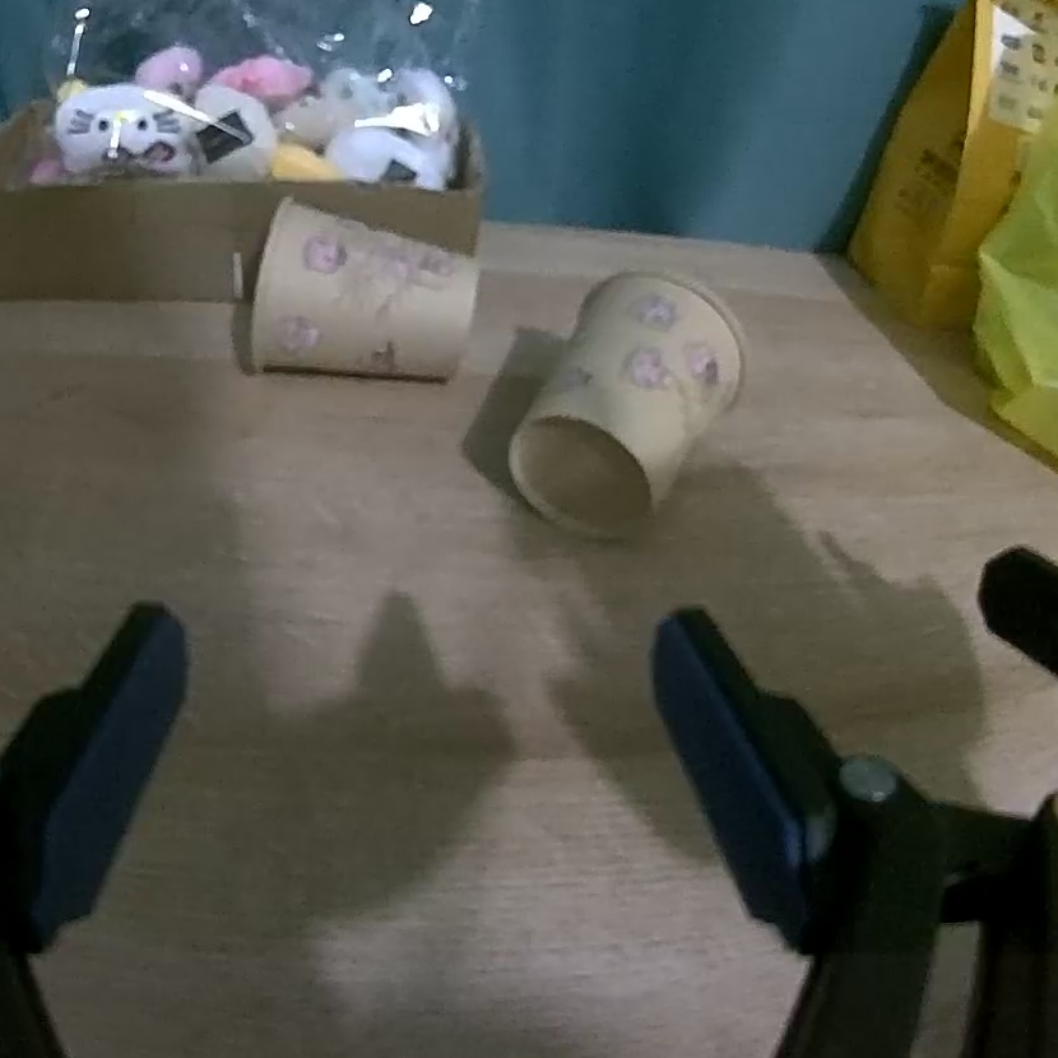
**Question:** Laying a cloth over one half of the frame, right or left, which half leaves the cardboard box seen at 137,239 uncovered?
**Answer:** Right.

**Question:** Laying a cloth over one half of the frame, left or right, which half leaves the cardboard box seen at 137,239 covered?
**Answer:** Left.

